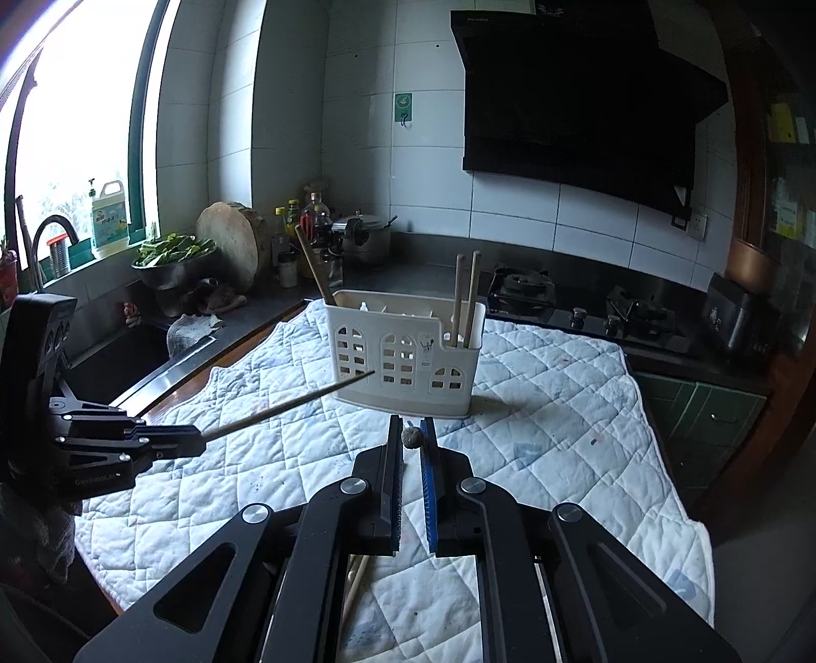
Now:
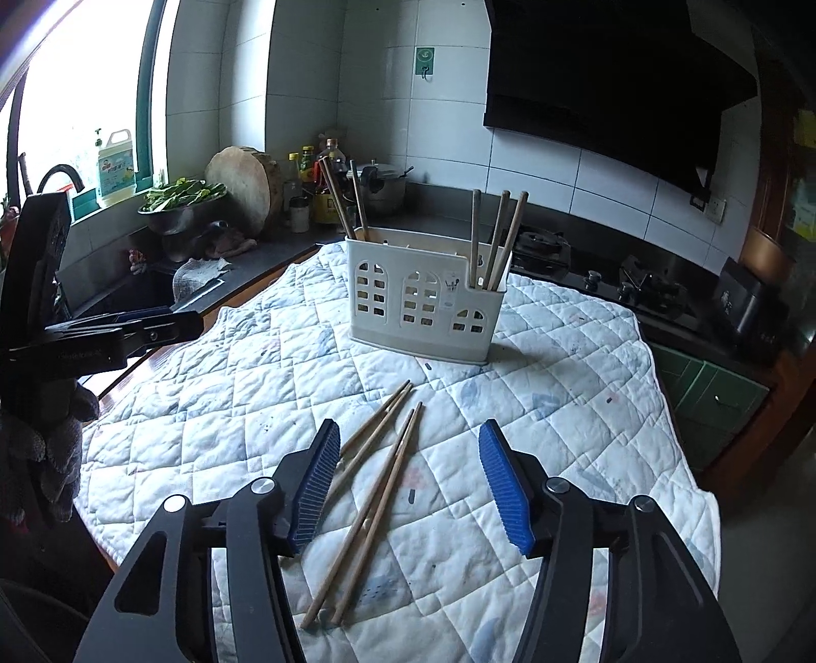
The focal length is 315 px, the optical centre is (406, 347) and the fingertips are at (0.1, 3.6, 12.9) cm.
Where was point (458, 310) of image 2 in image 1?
[436, 369]
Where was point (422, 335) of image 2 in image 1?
[402, 394]
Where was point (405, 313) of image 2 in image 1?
[384, 374]
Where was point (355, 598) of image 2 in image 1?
[342, 642]
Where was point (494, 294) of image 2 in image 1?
[469, 351]
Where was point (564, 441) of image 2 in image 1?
[546, 488]
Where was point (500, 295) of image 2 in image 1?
[475, 351]
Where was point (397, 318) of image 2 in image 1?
[378, 379]
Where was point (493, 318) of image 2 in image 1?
[470, 374]
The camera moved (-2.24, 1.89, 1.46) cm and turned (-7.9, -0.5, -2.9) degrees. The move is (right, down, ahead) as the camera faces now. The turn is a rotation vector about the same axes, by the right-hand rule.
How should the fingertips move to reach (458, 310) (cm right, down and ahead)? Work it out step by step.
Match in image 1: (436, 369)
Lens distortion: too large to triangulate
Depth ~ 36.1 cm
Right of the camera = (x - centre x) * depth / focal length = (458 - 406) * 36.1 / 315 = 6.0 cm
Down from the camera = (y - centre y) * depth / focal length = (310 - 347) * 36.1 / 315 = -4.2 cm
From the fingertips = (right, down, depth) - fingertips = (6.0, -4.2, 36.1) - (0.1, 3.6, 12.9) = (5.9, -7.8, 23.2) cm
Is that point where the fingertips would close? no
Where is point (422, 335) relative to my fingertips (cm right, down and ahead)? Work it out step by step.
Match in image 1: (402, 394)
Lens distortion: small
Corrected for the turn = (402, 394) rotated by (7.9, 0.5, 2.9) degrees = (404, 350)
Shift in x = 404 - 422 = -18 px
Pixels from centre = 404 - 406 = -2 px
Depth = (focal length * move right - pixels from centre * move ahead) / shift = (315 * (-2.24) - (-2) * 1.46) / (-18) = (-705.6 - (-2.92)) / (-18) = -702.68 / (-18) = 39.0 cm
Right of the camera = (x - centre x) * depth / focal length = (422 - 406) * 39.0 / 315 = 2.0 cm
Down from the camera = (y - centre y) * depth / focal length = (335 - 347) * 39.0 / 315 = -1.5 cm
From the fingertips = (right, down, depth) - fingertips = (2.0, -1.5, 39.0) - (0.1, 3.6, 12.9) = (1.9, -5.1, 26.1) cm
Is that point where the fingertips would close? no
